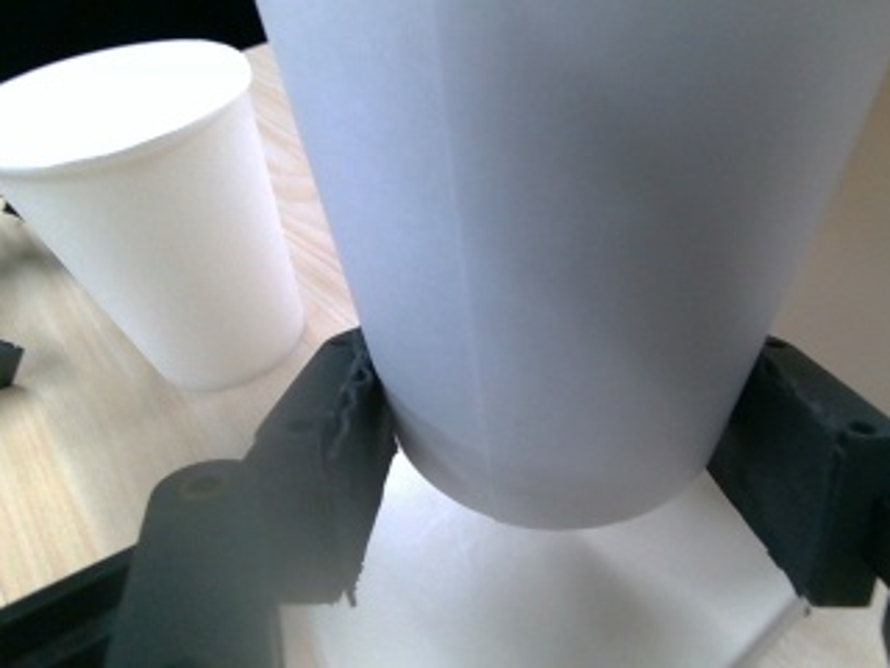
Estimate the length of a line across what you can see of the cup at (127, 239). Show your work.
Real size ~ 9.9 cm
Opposite edges: (87, 57), (156, 370)
Size in pixels = sqrt((156 - 87)**2 + (370 - 57)**2) = 321 px
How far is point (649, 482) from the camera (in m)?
0.078
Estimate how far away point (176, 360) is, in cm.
19.2
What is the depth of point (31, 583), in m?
0.158
